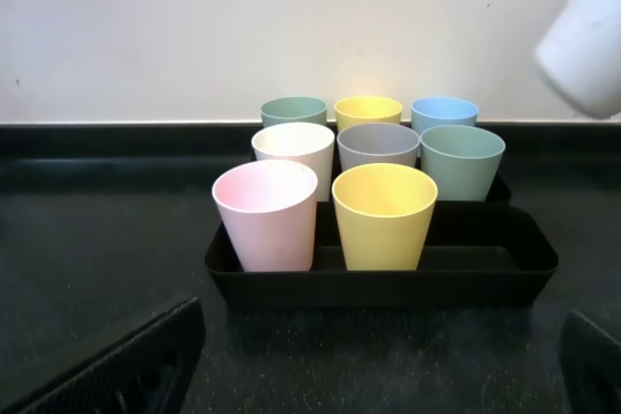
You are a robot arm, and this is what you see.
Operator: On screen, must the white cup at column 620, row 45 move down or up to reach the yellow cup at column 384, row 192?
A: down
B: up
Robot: A
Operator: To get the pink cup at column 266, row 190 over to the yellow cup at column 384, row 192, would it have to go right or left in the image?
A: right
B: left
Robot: A
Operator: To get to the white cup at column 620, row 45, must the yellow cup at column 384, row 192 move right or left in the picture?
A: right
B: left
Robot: A
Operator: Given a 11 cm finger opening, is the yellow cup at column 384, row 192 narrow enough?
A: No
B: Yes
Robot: B
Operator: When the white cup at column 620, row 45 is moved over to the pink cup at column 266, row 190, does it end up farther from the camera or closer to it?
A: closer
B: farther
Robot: B
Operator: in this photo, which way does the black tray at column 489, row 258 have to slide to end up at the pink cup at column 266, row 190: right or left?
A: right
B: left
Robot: B
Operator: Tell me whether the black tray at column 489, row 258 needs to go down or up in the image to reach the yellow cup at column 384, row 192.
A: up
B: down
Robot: A
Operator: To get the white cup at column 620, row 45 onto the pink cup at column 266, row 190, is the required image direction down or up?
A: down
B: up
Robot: A
